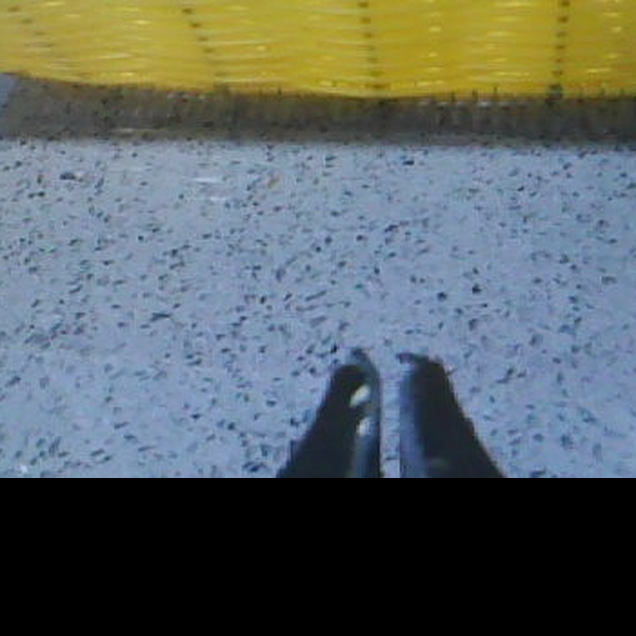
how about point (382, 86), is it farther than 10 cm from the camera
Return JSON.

{"estimate": true}

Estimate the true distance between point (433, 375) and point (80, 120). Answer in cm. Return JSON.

{"estimate_cm": 17.8}

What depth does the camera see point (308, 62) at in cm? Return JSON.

{"estimate_cm": 22.8}

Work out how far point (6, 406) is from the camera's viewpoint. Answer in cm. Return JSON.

{"estimate_cm": 18.2}

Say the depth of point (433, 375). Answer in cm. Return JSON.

{"estimate_cm": 10.9}

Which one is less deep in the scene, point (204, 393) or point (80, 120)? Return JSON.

{"estimate": "point (204, 393)"}

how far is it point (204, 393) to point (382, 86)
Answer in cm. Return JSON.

{"estimate_cm": 9.7}

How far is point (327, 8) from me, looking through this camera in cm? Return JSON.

{"estimate_cm": 20.5}

